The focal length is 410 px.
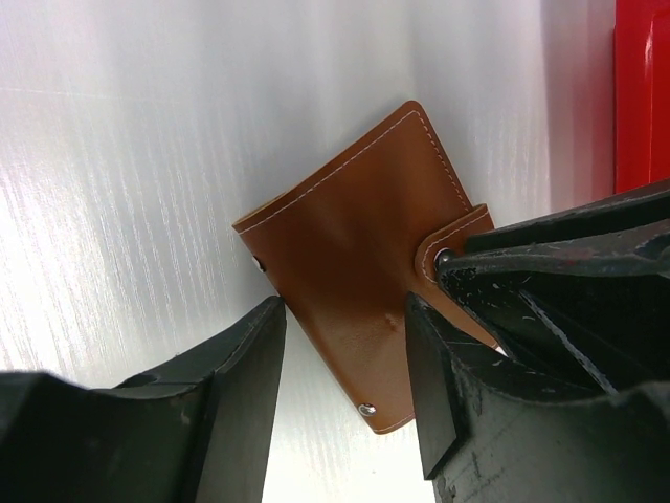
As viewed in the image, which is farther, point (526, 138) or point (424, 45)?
point (526, 138)

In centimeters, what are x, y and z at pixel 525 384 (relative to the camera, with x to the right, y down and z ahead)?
(3.1, 2.2, 6.9)

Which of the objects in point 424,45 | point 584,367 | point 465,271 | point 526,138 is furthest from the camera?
point 526,138

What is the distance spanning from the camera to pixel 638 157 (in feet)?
0.493

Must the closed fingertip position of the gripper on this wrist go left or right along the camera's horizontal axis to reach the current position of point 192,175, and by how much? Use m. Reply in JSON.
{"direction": "left", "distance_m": 0.050}

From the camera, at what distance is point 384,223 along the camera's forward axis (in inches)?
5.81

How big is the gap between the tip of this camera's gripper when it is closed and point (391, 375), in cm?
3.9

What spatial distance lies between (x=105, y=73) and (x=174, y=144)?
0.027m

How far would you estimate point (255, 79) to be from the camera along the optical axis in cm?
13.4

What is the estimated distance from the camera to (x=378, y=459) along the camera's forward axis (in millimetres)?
179

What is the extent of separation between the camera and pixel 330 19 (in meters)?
0.137

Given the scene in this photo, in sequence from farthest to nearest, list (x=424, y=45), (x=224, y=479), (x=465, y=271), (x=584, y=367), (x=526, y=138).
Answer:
(x=526, y=138) > (x=424, y=45) > (x=465, y=271) > (x=584, y=367) > (x=224, y=479)

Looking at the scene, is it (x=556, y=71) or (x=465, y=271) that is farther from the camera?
(x=556, y=71)

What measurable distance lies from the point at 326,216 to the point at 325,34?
0.061m

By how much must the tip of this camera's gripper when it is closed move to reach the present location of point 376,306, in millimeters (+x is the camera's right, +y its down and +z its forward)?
(13, 1, 5)

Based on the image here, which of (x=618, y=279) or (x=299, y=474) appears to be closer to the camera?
(x=618, y=279)

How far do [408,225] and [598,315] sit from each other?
6.9 centimetres

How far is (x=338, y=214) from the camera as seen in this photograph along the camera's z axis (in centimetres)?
14.3

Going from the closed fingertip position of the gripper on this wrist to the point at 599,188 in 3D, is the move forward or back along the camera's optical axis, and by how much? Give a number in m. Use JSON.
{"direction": "forward", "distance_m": 0.036}

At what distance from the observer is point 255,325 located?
4.31 inches

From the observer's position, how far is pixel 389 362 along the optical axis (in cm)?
16.2

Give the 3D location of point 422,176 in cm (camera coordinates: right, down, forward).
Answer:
(3.0, -2.7, 14.9)

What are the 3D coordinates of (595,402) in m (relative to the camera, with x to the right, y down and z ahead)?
(0.025, 0.015, 0.040)

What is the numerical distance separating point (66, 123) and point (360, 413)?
0.145 meters

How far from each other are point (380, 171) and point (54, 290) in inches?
4.47

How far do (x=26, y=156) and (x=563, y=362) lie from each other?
165 mm

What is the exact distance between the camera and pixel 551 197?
0.178 meters
